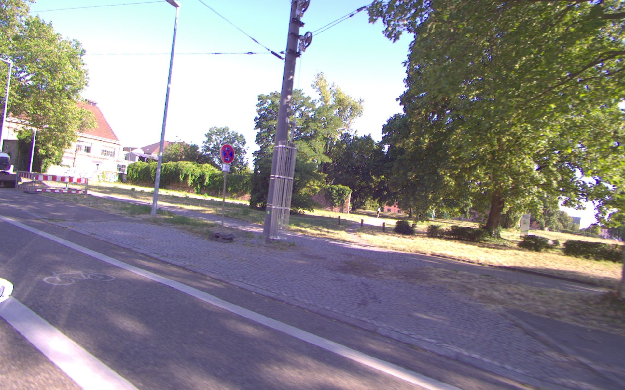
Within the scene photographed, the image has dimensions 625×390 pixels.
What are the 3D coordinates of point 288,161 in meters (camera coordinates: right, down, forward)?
(-0.80, -1.31, 10.29)

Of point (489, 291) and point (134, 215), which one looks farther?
point (134, 215)

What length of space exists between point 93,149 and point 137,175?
19445 mm

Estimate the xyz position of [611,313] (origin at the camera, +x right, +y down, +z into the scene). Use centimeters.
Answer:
(532, 189, 575)

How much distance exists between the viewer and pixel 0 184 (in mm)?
20064

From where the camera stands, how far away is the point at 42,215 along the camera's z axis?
11030 millimetres

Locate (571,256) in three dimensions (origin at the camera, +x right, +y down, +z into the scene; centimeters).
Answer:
(1173, 232, 1462)

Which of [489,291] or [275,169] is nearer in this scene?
[489,291]

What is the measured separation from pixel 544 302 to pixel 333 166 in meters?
49.9

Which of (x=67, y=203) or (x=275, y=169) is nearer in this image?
(x=275, y=169)

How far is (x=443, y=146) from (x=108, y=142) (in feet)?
233

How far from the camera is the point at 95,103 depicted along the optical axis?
7293 centimetres

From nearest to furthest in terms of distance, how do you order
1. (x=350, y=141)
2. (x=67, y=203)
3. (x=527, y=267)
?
(x=527, y=267), (x=67, y=203), (x=350, y=141)

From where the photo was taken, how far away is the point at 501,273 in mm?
9375

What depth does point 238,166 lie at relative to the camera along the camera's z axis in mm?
62816

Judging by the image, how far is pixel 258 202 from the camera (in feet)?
86.0

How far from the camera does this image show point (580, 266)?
11.0m

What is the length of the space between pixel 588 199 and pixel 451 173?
7.64 m

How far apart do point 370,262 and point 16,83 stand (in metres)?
36.1

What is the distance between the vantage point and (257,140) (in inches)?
1883

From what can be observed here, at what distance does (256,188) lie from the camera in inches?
1095

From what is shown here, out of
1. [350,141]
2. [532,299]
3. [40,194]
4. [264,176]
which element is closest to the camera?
[532,299]

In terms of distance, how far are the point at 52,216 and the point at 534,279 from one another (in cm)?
1513
